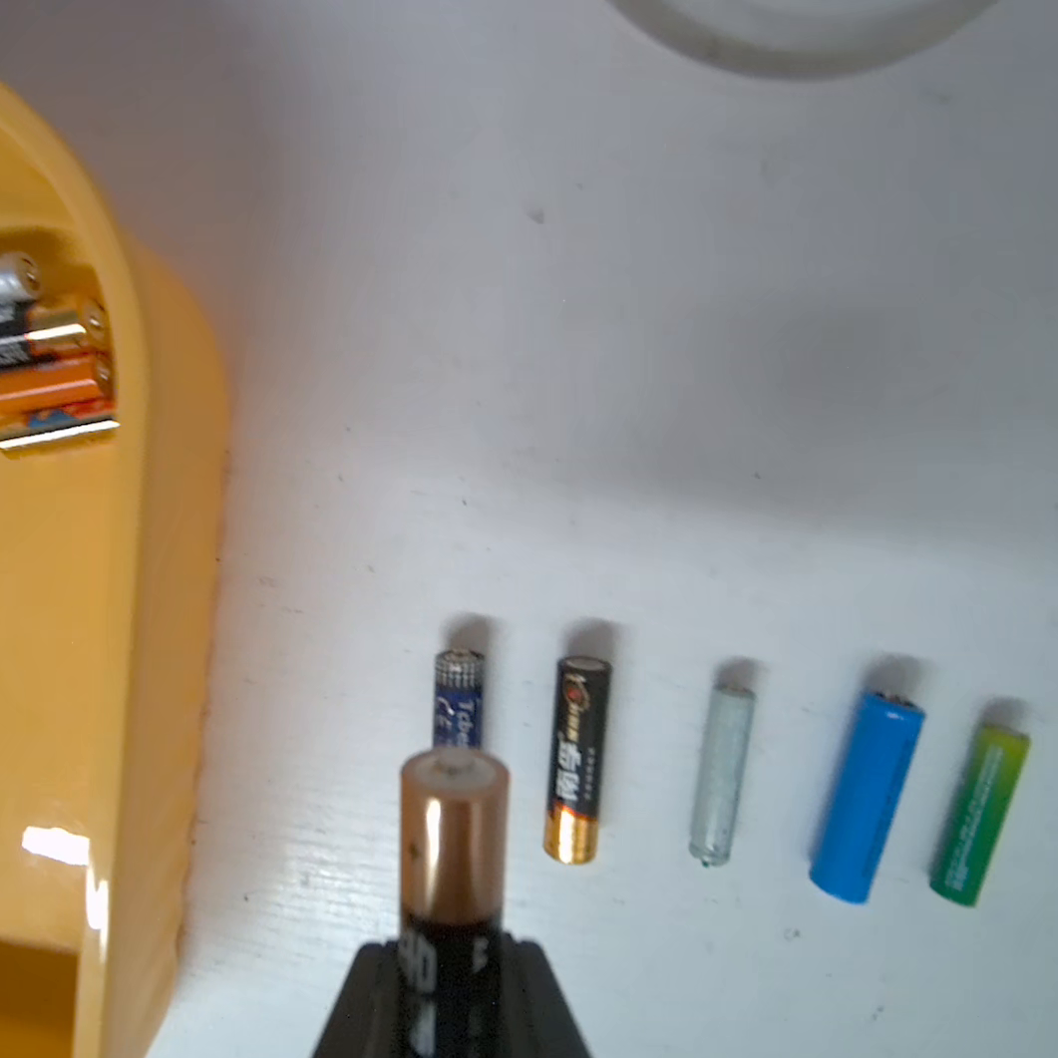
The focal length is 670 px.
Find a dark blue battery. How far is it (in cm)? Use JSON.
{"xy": [462, 666], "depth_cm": 17.0}
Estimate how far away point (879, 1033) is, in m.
0.18
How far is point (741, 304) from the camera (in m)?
0.16
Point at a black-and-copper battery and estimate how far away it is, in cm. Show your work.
Location: (455, 783)
Edges: (398, 946), (499, 949)
Size in pixels = √((499 − 398)² + (949 − 946)²) = 101 px
Actual size ≈ 1.2 cm
Depth = focal length × actual size / size in pixels = 670 × 1.2 / 101 = 8.0 cm
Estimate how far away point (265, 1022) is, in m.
0.20
